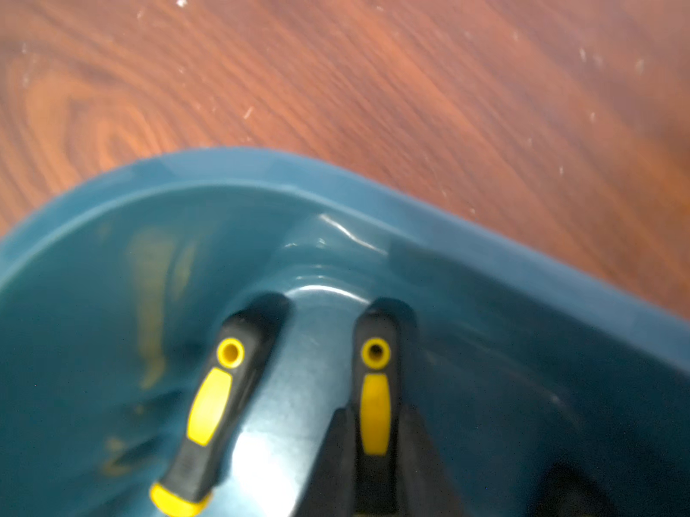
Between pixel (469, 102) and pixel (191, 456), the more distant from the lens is pixel (469, 102).
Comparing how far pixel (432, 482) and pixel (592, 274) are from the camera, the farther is pixel (592, 274).
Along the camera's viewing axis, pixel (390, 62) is 12 cm out.
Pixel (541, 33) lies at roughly 12 cm from the camera.
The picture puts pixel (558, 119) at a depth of 11 cm.
